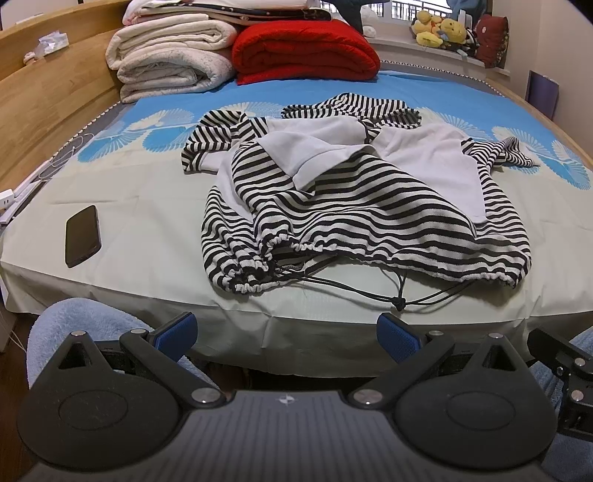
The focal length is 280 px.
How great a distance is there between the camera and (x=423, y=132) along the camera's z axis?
1.809ft

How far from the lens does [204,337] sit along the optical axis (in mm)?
349

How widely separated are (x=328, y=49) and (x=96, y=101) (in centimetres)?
103.4

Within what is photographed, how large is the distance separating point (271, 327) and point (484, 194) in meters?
0.442

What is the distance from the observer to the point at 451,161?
490 millimetres

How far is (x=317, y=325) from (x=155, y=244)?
0.269 metres

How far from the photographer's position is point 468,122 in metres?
0.665

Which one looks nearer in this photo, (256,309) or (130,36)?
(256,309)

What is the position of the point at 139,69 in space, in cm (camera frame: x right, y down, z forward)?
(-65.7, -79.0, 89.8)

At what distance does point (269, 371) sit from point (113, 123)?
1.048 meters

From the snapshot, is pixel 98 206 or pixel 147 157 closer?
pixel 98 206

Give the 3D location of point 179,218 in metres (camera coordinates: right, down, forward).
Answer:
(-0.178, -0.050, 0.424)

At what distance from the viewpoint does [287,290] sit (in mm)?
329

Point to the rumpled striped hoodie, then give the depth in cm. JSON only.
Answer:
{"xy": [356, 208], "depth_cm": 39.4}

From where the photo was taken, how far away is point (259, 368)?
36.4 cm

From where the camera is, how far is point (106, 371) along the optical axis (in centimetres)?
6.0

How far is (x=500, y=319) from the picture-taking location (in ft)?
0.932

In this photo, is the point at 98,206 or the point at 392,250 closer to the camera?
the point at 392,250
